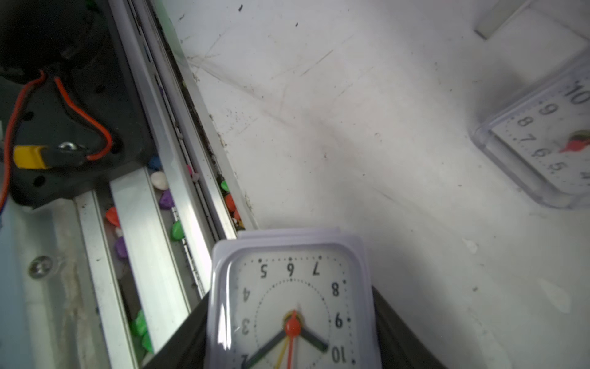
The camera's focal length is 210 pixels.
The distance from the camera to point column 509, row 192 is 4.8 inches.
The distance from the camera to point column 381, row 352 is 2.4 inches.
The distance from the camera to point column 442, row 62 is 5.7 inches.
